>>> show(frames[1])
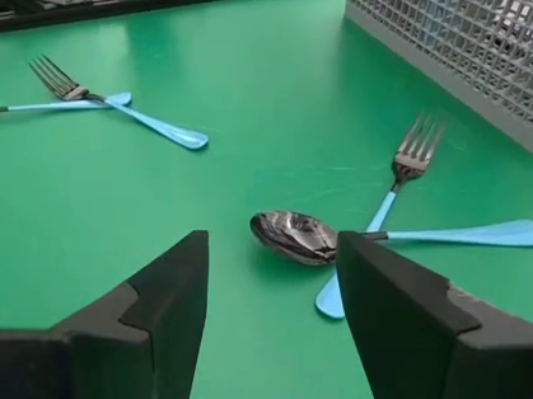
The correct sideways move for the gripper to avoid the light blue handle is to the left.
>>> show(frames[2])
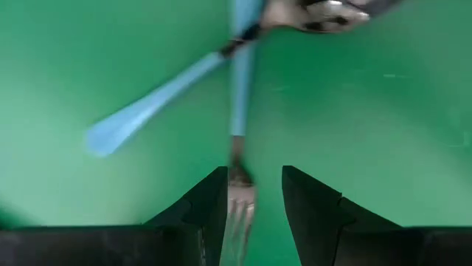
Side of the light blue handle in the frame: left.
